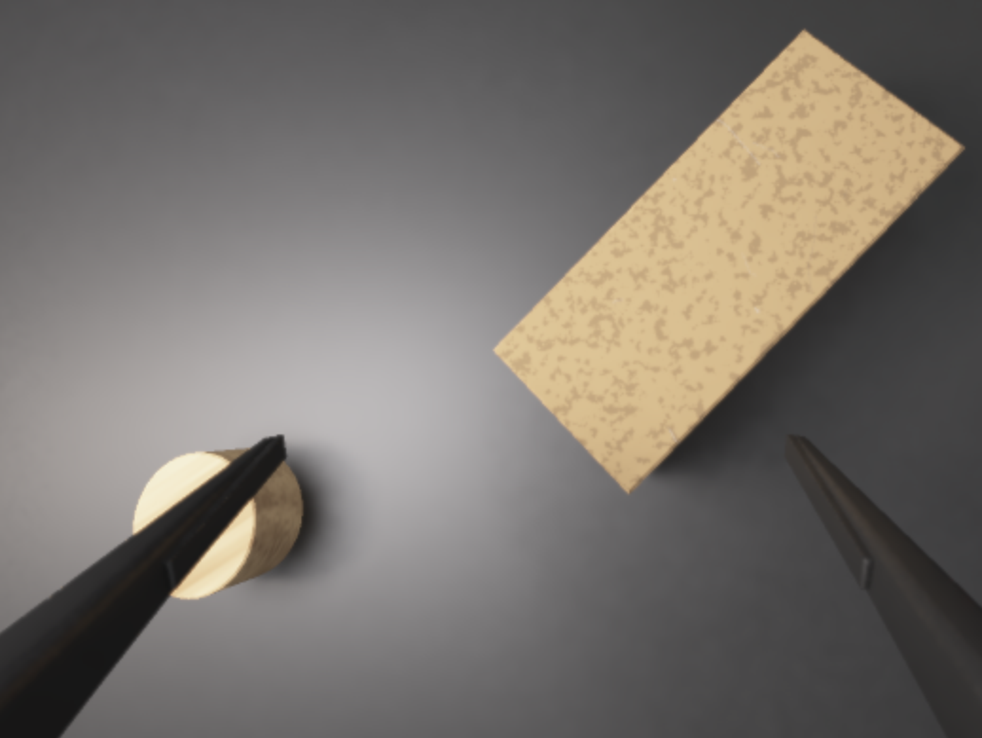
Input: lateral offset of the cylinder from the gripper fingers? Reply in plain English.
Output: 8.9 centimeters to the left or so.
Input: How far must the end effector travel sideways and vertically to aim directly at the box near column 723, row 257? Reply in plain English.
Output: You'd go 4.6 centimeters to the right and 3.5 centimeters up.
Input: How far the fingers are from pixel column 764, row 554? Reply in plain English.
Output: 9.1 centimeters, roughly.
